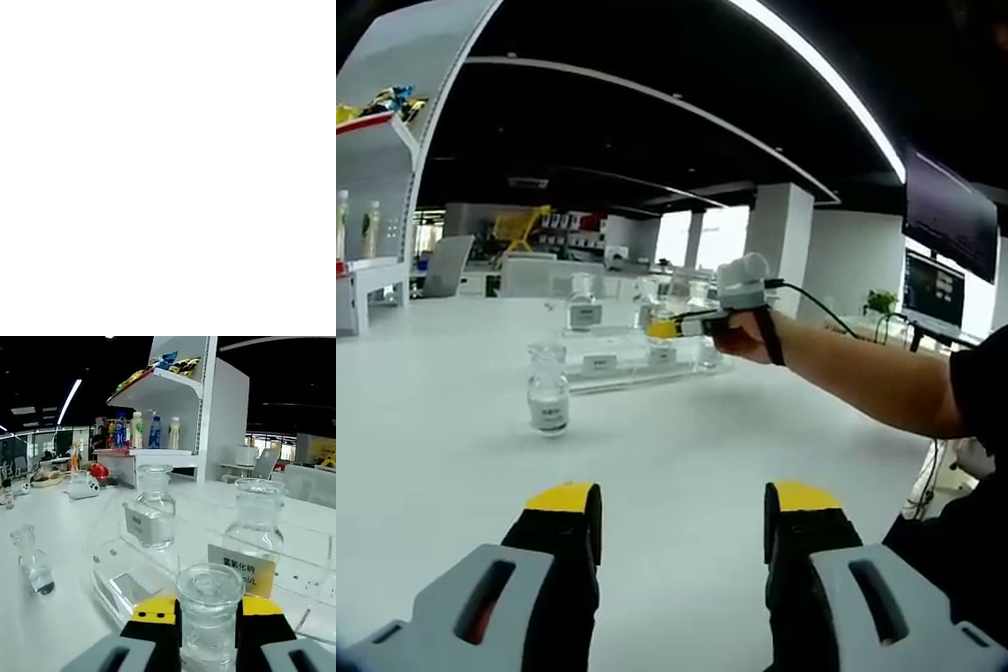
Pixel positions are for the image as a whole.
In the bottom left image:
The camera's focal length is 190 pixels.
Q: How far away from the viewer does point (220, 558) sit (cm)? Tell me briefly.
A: Roughly 12.0 cm.
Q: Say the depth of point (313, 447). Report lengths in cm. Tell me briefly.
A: Roughly 392.9 cm from the viewpoint.
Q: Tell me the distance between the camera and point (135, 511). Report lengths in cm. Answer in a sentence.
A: That's 19.8 cm.
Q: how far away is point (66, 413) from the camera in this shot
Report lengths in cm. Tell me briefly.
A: Somewhere near 535.6 cm.
